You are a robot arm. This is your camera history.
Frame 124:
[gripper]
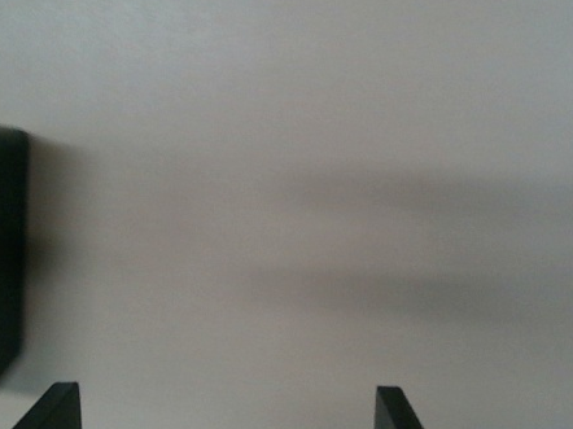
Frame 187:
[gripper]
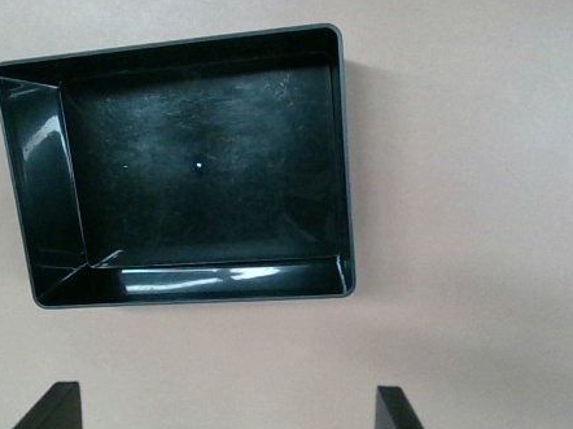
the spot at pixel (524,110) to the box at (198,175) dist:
34.8 cm
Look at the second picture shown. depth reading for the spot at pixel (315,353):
58.7 cm
